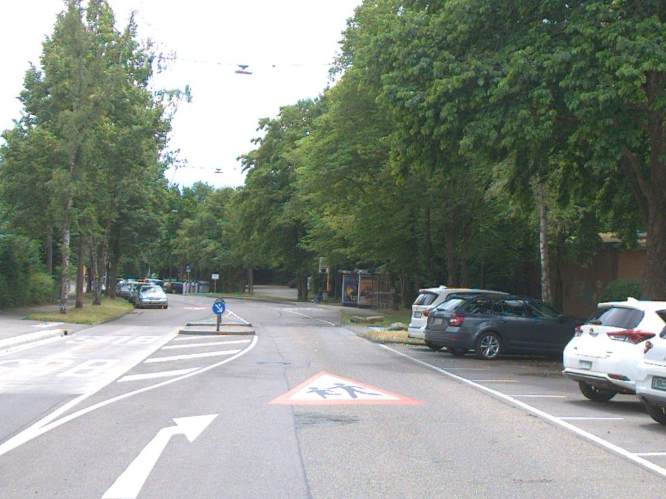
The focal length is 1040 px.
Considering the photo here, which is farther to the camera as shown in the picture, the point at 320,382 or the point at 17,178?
the point at 17,178

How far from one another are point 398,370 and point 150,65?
38.4 meters

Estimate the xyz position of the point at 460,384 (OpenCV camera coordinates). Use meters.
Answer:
(2.08, 2.11, 16.92)

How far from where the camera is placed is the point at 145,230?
73.3 m

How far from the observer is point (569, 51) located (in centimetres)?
2097

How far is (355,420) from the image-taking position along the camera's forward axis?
12214mm

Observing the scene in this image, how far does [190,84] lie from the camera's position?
58.4 meters

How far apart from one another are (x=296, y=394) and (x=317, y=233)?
2361 inches

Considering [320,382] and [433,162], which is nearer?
[320,382]

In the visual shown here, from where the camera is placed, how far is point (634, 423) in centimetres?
1248

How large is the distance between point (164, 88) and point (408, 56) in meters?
36.2

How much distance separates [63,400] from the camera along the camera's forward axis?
45.3ft

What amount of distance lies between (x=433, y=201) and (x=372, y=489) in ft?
118

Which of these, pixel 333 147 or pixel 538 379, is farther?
pixel 333 147

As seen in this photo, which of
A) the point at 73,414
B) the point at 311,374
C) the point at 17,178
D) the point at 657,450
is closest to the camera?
the point at 657,450

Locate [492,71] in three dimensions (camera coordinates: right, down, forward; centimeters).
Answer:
(325, -345, 2136)

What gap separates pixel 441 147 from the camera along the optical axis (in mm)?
27047

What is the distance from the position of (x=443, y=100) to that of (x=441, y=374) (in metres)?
5.83

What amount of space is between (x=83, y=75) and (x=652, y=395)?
30989mm

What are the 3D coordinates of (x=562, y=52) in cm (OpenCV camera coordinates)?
(461, -377, 2100)

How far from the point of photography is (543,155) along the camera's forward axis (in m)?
28.9

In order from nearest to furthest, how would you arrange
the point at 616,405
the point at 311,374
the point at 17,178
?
the point at 616,405, the point at 311,374, the point at 17,178

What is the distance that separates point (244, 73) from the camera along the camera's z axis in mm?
31417
